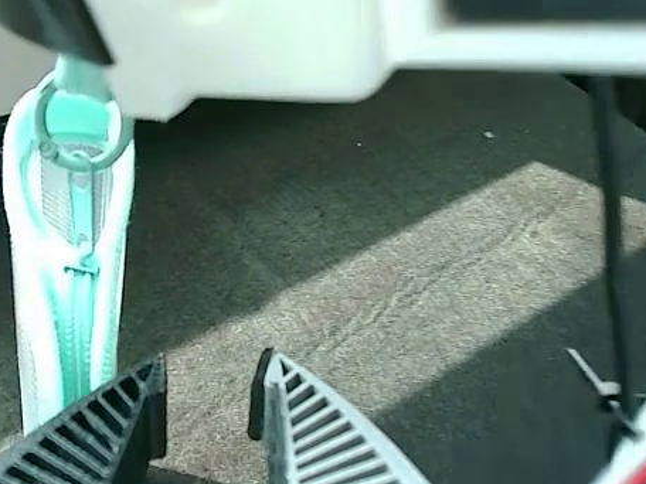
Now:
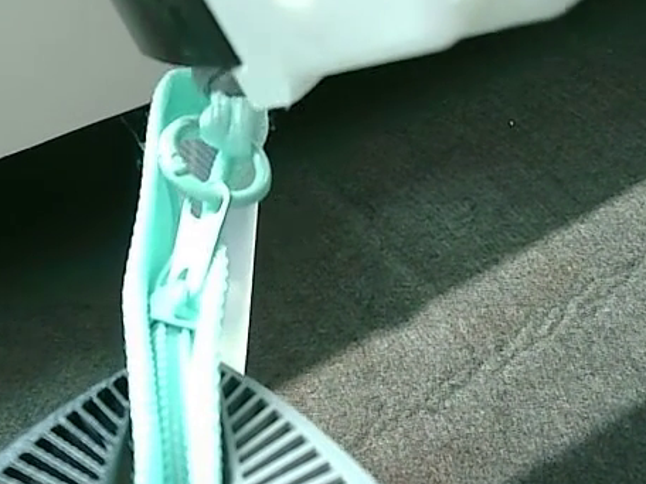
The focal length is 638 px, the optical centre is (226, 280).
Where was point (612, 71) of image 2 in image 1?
[445, 105]
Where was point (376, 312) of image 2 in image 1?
[233, 301]
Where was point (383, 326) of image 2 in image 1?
[238, 313]
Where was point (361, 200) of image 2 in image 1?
[228, 205]
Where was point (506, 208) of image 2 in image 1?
[348, 217]
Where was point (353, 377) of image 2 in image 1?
[210, 356]
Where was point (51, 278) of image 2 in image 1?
out of view
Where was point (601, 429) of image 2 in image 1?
[408, 398]
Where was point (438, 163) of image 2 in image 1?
[295, 176]
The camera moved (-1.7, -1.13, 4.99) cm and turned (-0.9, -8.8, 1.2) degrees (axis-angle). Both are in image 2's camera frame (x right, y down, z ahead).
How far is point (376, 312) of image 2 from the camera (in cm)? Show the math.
In image 1: (233, 301)
Lens distortion: small
Without the rotation = (233, 301) rotated by (0.9, 8.8, -1.2) degrees = (332, 290)
Disparity in x = 332 - 376 = -44 px
Pixels from centre = 332 - 226 = 106 px
Depth = (focal length * move right - pixels from centre * move ahead) / disparity = (638 * (-1.7) - 106 * 4.99) / (-44) = (-1084.6 - 528.94) / (-44) = -1613.54 / (-44) = 36.7 cm
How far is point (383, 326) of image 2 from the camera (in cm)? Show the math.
In image 1: (238, 313)
Lens distortion: small
Without the rotation = (238, 313) rotated by (0.9, 8.8, -1.2) degrees = (338, 302)
Disparity in x = 338 - 383 = -45 px
Pixels from centre = 338 - 226 = 112 px
Depth = (focal length * move right - pixels from centre * move ahead) / disparity = (638 * (-1.7) - 112 * 4.99) / (-45) = (-1084.6 - 558.88) / (-45) = -1643.48 / (-45) = 36.5 cm
